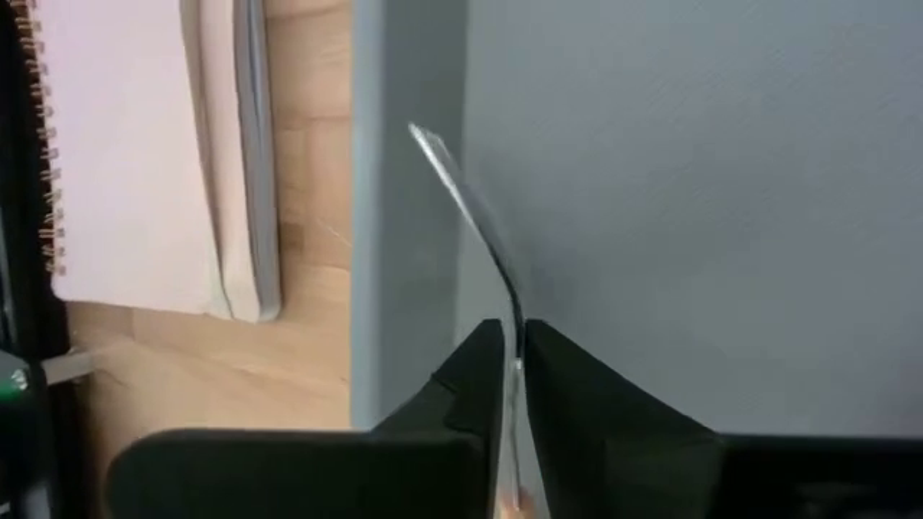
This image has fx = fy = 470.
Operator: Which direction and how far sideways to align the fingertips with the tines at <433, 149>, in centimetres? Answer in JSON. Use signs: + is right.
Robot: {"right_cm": -1.8}
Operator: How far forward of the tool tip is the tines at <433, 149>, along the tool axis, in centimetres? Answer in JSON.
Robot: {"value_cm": 2.6}
